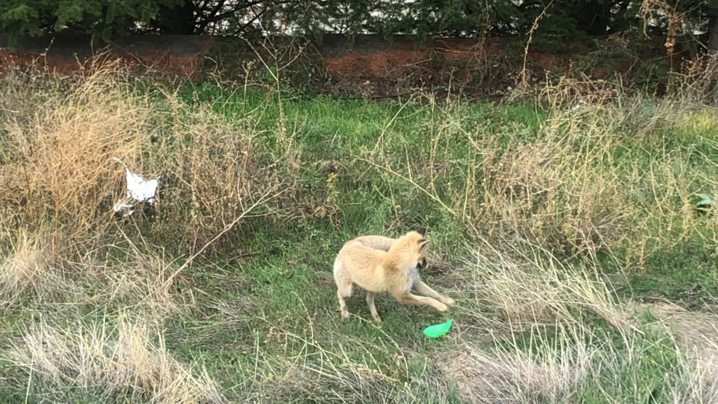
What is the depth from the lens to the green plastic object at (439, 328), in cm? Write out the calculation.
Opposite edges: (422, 333), (452, 324)
Real size across the view ~ 17.8 cm
Apparent size = sqrt((452 - 422)**2 + (333 - 324)**2) = 31 px
Focal length ~ 710 px
Depth = focal length * real size / apparent size = 710 * 17.8 / 31 = 407.7 cm
